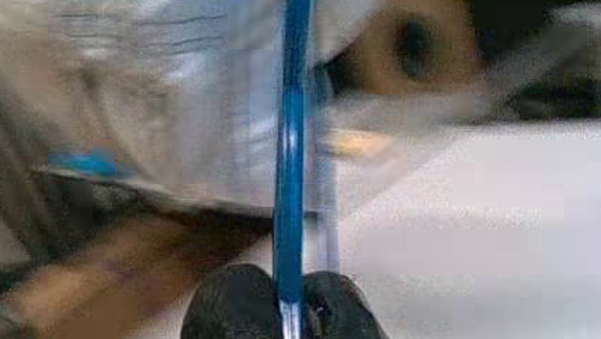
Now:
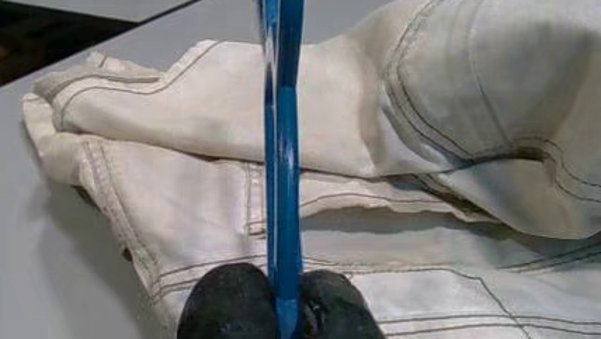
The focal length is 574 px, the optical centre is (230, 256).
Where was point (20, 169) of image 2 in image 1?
out of view
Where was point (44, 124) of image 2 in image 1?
out of view
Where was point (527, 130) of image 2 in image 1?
out of view
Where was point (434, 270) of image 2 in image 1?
out of view
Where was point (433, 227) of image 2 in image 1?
out of view
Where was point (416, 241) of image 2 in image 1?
out of view
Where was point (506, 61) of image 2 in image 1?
out of view
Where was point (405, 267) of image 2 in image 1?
out of view
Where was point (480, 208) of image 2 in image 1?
out of view
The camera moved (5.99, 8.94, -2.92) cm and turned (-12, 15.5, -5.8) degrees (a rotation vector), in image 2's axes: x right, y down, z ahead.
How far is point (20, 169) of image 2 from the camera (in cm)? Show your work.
In image 1: out of view, so can't triangulate
Estimated depth ~ 42.0 cm
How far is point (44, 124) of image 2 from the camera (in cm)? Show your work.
In image 1: out of view, so can't triangulate
Estimated depth ~ 46.1 cm
